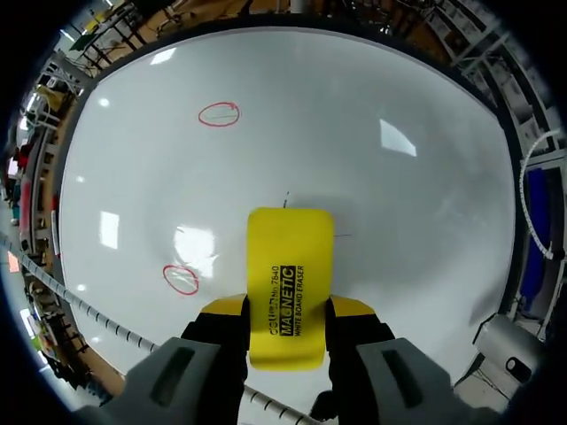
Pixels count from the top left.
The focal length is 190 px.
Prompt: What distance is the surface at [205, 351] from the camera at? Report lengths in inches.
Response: 1.9 in

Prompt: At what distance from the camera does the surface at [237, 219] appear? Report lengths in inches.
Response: 5.7 in

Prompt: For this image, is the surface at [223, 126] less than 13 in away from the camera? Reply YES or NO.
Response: YES

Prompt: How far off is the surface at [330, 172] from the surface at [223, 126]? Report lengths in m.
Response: 0.102 m

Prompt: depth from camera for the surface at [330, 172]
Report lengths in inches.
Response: 5.7 in

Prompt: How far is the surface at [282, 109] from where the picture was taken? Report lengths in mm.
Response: 146 mm

